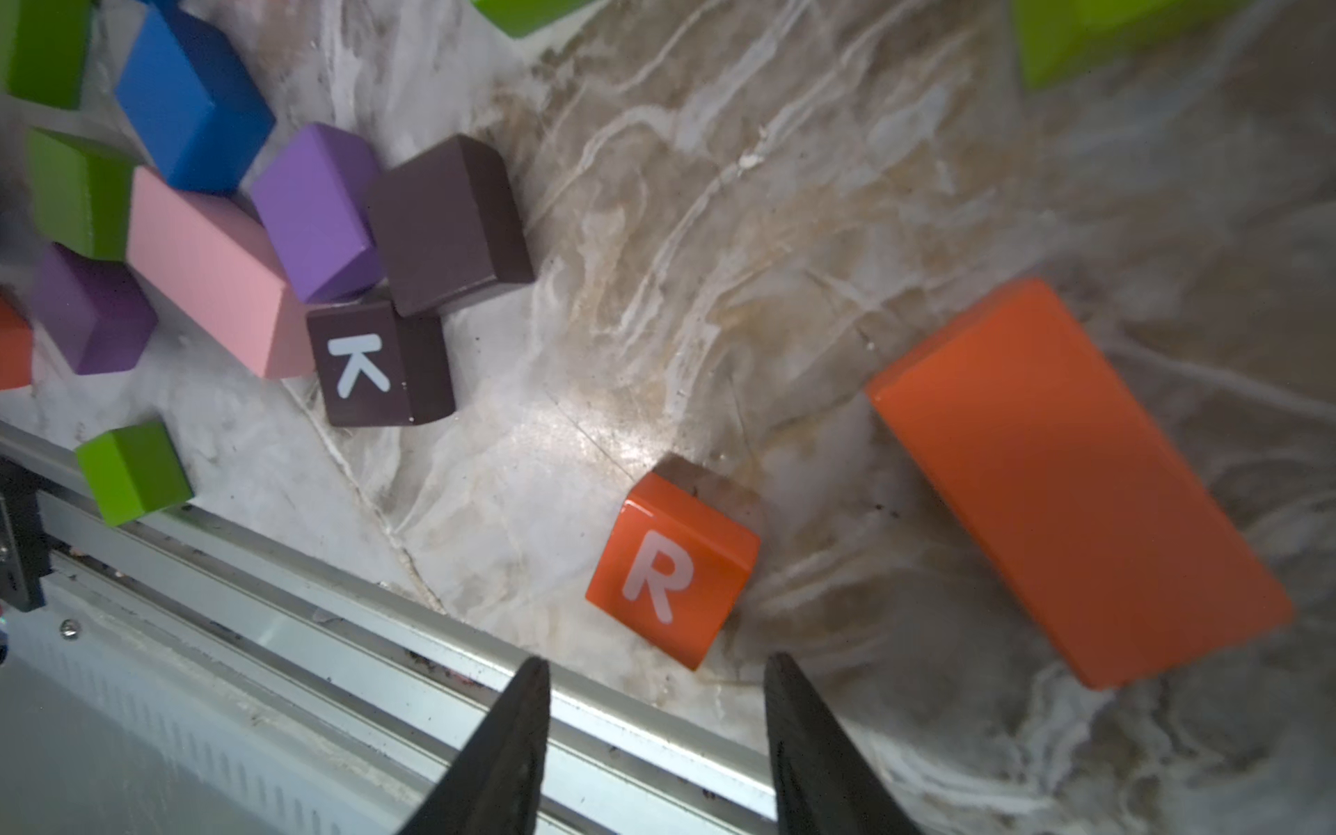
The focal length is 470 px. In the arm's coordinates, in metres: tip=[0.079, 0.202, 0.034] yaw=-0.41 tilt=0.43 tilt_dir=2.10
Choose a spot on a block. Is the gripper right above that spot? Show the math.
Block: at (1087, 511)
Where the gripper would land: (677, 651)
Error right in the picture ~ 0.068 m
Error up in the picture ~ 0.040 m
Picture right, in the arm's axes = (cos(yaw), sin(yaw)) = (cos(-0.41), sin(-0.41)) = (0.917, -0.399)
Picture up, in the arm's axes = (-sin(yaw), cos(yaw)) = (0.399, 0.917)
Move = error right * picture right + error up * picture up = 0.068 * (0.917, -0.399) + 0.040 * (0.399, 0.917) = (0.078, 0.010) m
Goal = tip + move = (0.079, 0.202) + (0.078, 0.010) = (0.157, 0.212) m
Length of the move = sqrt(0.078**2 + 0.010**2) = 0.079 m
Lined up (within 0.02 m)? 0.079 >= 0.02, so no
